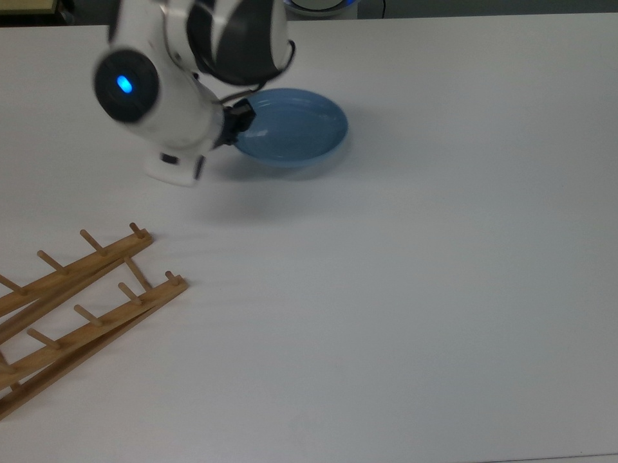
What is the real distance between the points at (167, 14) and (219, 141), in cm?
21.3
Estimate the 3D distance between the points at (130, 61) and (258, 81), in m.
0.132
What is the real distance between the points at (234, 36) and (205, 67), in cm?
5.5
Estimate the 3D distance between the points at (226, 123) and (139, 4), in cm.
20.5
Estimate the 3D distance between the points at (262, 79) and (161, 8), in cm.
12.0
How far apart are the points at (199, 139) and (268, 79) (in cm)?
12.0
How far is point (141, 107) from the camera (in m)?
0.558
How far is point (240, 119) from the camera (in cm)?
84.1
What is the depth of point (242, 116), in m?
0.826
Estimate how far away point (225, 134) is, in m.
0.769
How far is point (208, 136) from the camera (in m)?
0.702
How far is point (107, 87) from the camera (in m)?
0.556
